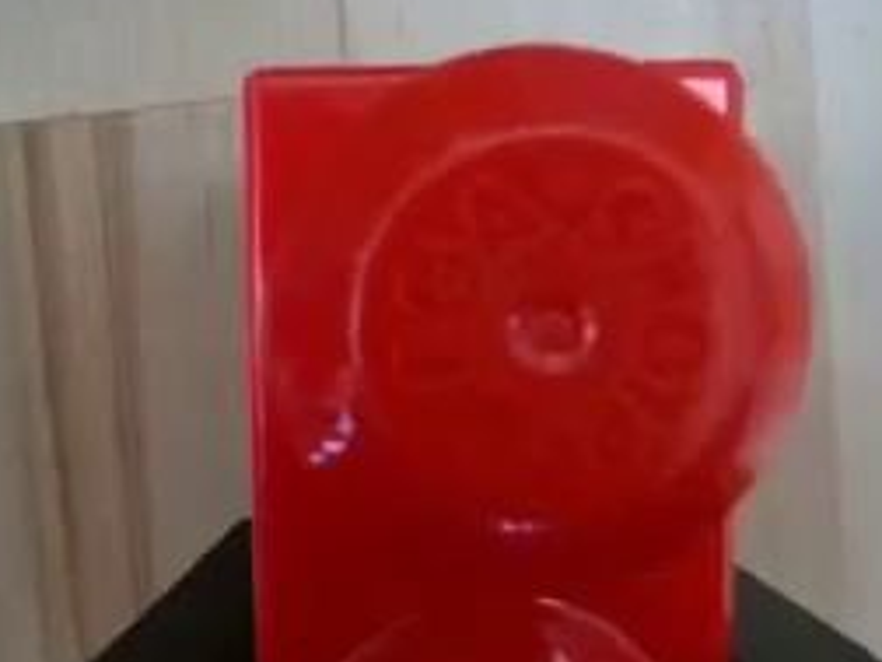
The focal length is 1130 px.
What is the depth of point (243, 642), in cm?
7.9
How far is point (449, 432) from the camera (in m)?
0.061
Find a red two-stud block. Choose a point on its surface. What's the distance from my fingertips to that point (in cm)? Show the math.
Where the fingertips would meet: pixel (431, 567), depth ≈ 10.9 cm
Red two-stud block: pixel (530, 260), depth ≈ 6.0 cm
Ahead = object depth - fingertip depth = 6.0 - 10.9 = -4.9 cm
Right of the fingertips ≈ 0.1 cm
Down from the fingertips ≈ -2.5 cm
Straight-line distance = √(ahead² + right² + down²) = √((-4.9)² + 0.1² + (-2.5)²) = 5.5 cm
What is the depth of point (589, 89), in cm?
6.2
